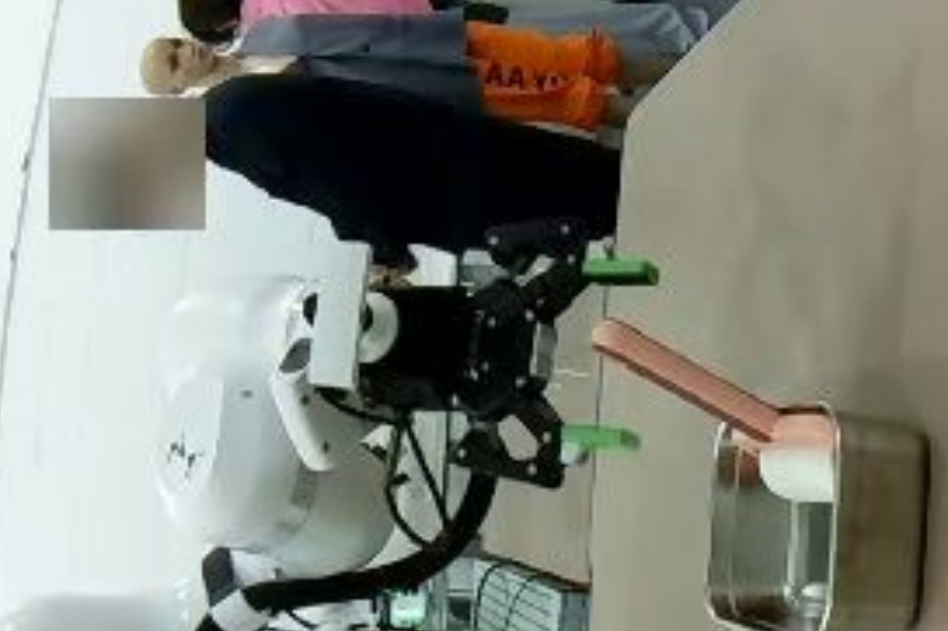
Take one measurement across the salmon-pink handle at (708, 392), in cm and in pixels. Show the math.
Actual size ≈ 11.1 cm
Edge pixels: (596, 328), (774, 430)
Size in pixels = √((774 - 596)² + (430 - 328)²) = 205 px
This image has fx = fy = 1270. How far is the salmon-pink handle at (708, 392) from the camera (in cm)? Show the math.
Distance from the camera = focal length × actual size / size in pixels = 1270 × 11.1 / 205 = 68.8 cm
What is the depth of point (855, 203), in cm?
74.8
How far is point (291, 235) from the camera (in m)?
5.001
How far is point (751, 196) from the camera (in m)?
0.927
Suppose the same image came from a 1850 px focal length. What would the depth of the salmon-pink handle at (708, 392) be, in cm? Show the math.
Distance from the camera = focal length × actual size / size in pixels = 1850 × 11.1 / 205 = 100.2 cm
